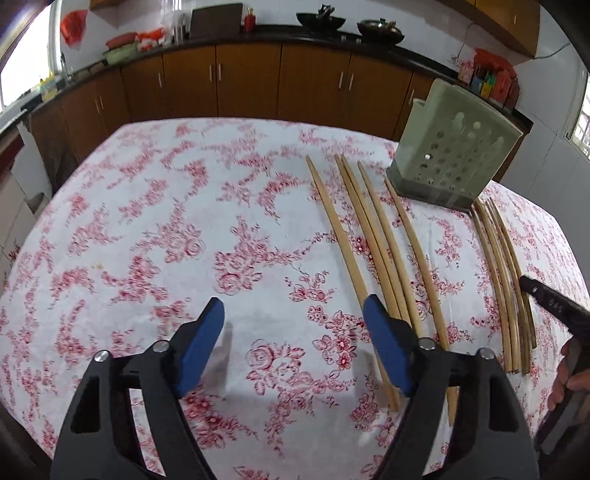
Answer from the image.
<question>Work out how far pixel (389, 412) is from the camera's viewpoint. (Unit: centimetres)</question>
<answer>10.8 centimetres</answer>
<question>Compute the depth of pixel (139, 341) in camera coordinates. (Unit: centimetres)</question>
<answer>11.9 centimetres</answer>
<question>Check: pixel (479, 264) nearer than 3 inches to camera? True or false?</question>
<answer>false</answer>
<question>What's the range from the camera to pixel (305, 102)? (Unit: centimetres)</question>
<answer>117.9 centimetres</answer>
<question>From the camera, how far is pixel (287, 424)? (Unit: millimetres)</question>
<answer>102 millimetres</answer>
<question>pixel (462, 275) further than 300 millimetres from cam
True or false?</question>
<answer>false</answer>
